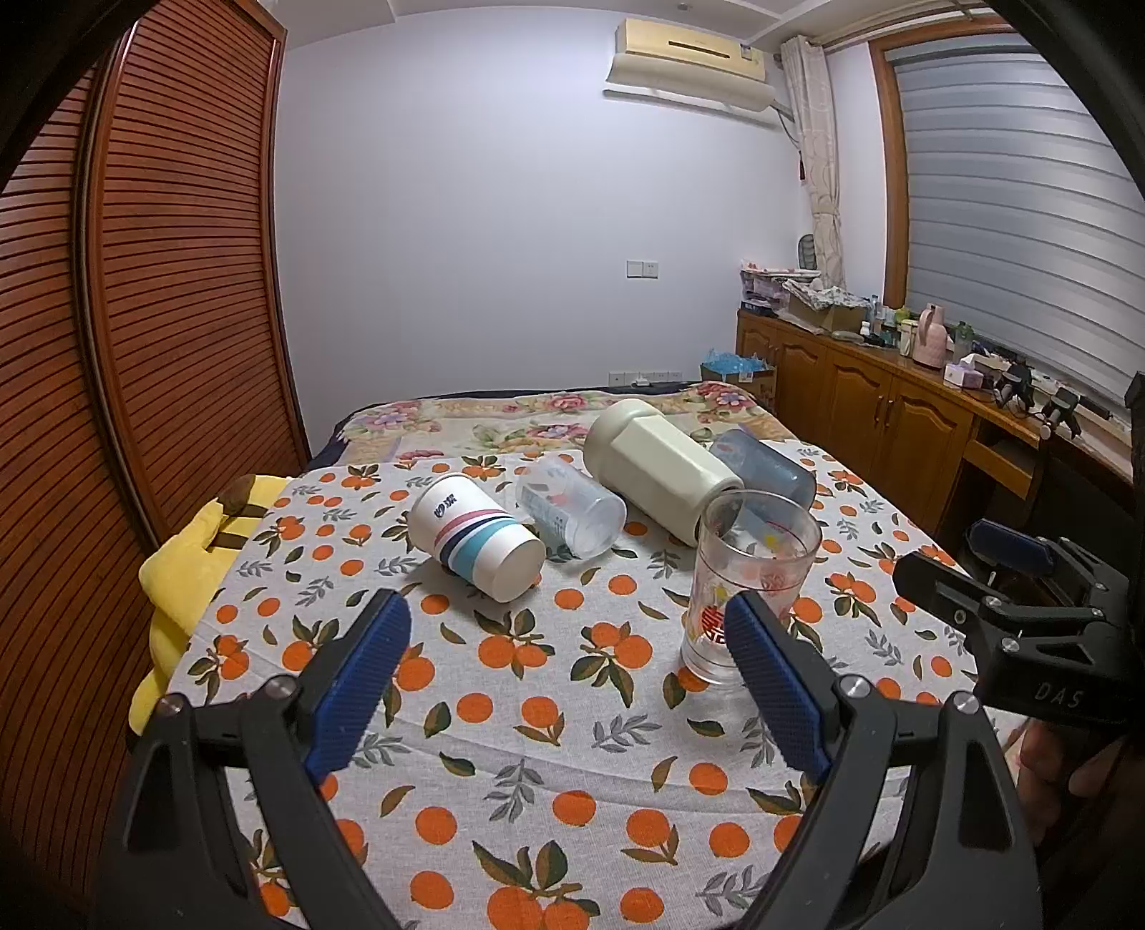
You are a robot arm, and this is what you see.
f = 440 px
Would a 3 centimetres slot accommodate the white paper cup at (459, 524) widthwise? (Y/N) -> N.
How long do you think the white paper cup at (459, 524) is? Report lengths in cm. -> 10.2 centimetres end to end.
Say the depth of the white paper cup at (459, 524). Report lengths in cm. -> Its depth is about 29.3 centimetres.
